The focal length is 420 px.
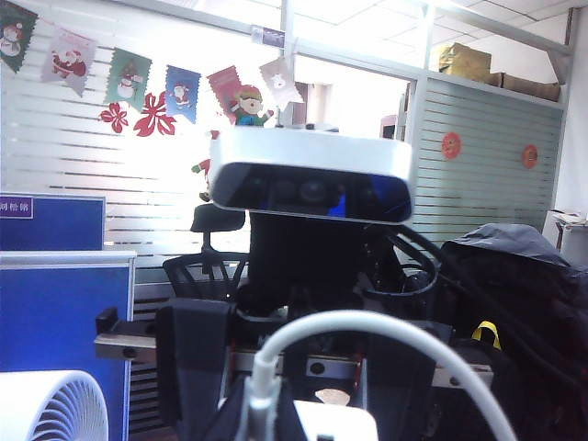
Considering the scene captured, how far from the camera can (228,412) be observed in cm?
8.3

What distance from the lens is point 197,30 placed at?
4.596 ft
